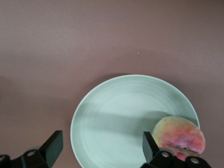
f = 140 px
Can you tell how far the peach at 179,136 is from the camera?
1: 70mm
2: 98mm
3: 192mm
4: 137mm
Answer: 3
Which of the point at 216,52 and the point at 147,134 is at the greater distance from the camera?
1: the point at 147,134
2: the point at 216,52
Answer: 2
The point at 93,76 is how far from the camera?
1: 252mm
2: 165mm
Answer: 1
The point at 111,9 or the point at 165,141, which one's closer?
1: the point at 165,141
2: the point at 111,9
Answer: 1
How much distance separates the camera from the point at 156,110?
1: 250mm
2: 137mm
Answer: 1
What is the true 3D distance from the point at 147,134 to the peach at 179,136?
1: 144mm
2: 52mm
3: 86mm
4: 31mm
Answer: 3
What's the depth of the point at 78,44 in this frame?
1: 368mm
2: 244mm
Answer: 2
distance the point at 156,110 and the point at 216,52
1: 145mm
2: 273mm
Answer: 1
